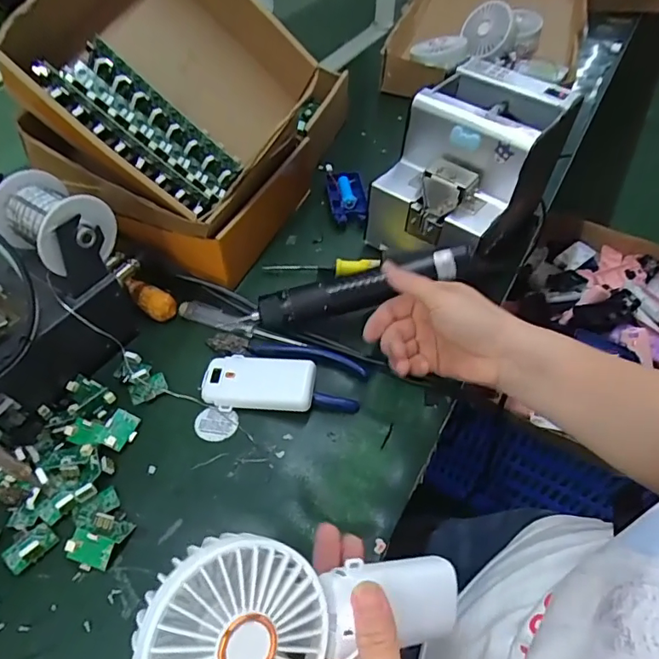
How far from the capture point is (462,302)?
1.287 feet

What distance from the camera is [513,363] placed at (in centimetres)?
39.0

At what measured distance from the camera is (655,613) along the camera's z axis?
0.722 feet

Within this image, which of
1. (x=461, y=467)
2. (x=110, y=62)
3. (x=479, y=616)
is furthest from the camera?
(x=461, y=467)

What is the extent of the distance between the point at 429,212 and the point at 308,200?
0.194 m

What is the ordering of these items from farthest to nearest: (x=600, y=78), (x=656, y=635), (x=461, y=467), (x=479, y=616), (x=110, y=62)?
(x=461, y=467), (x=600, y=78), (x=110, y=62), (x=479, y=616), (x=656, y=635)

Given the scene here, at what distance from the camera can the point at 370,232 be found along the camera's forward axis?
1.755 feet

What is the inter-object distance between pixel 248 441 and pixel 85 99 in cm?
30.5

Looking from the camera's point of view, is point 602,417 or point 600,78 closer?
point 602,417

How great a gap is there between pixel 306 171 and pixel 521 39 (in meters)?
0.544

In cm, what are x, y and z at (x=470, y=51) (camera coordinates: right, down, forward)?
(24.2, -47.7, 86.0)

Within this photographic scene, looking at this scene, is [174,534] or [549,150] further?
[549,150]

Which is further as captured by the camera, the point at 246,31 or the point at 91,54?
the point at 246,31

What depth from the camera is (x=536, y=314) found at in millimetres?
882

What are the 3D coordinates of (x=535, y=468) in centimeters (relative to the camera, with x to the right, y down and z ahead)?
(39.3, 26.5, 93.7)

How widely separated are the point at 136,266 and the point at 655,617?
43.0 centimetres

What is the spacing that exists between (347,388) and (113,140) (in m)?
0.286

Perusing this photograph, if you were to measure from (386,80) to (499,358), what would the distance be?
1.816 feet

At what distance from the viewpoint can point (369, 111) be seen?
0.726 m

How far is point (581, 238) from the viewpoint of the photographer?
3.457 ft

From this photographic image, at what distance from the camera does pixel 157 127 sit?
1.499 feet

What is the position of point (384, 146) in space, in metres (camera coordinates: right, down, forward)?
(0.077, -0.253, 0.694)

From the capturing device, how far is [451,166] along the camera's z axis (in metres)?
0.480
